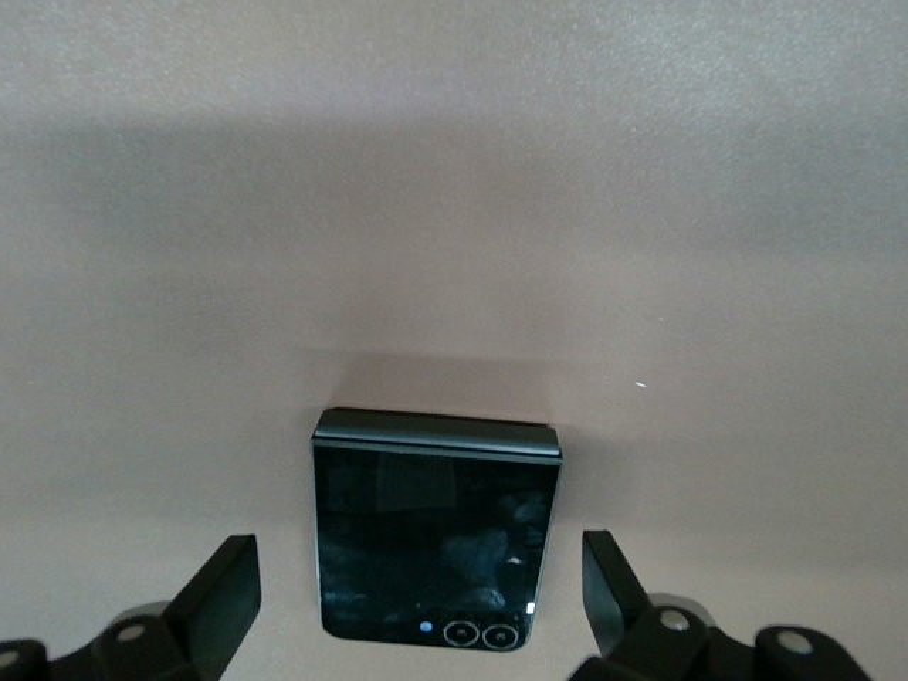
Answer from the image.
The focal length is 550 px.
| the black phone vertical misalignment, end effector frame (cm; count up as positive) | +1.2 |
| sideways alignment to the black phone (cm; positive means right) | +0.4 |
